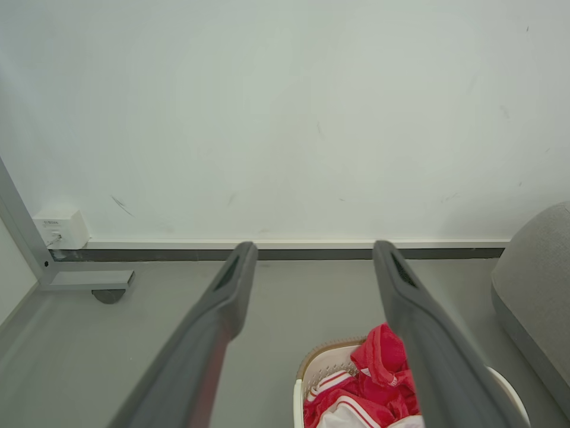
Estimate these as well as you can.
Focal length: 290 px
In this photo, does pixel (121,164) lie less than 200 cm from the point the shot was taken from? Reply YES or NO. YES.
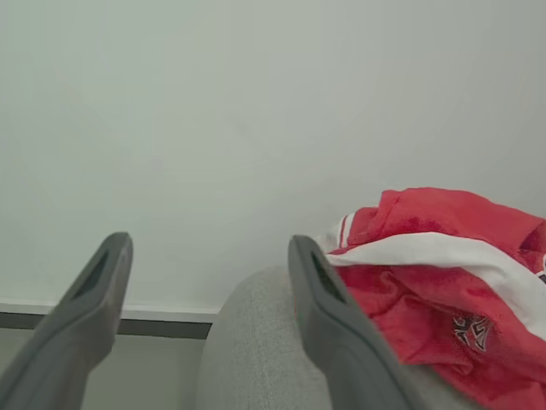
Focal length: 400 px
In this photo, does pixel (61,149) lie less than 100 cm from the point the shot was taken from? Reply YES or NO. YES.
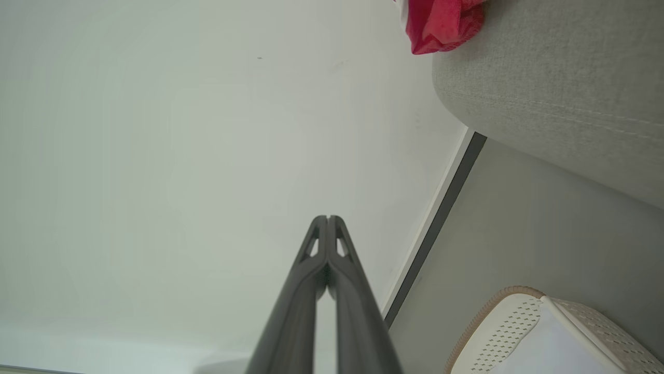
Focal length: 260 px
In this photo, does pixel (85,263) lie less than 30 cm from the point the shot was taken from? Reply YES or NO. NO.
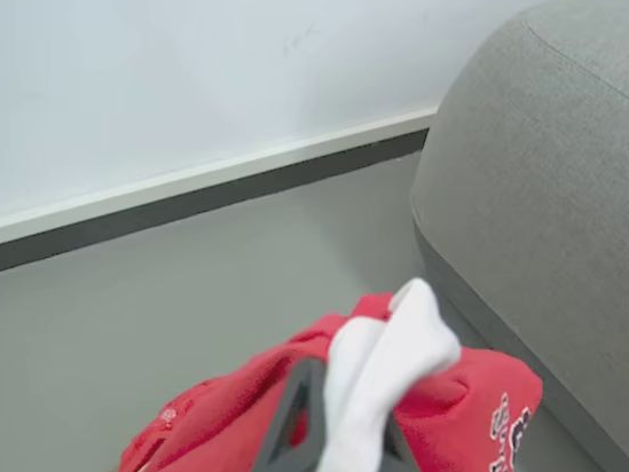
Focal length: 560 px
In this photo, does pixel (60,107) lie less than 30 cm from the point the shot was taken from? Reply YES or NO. NO.
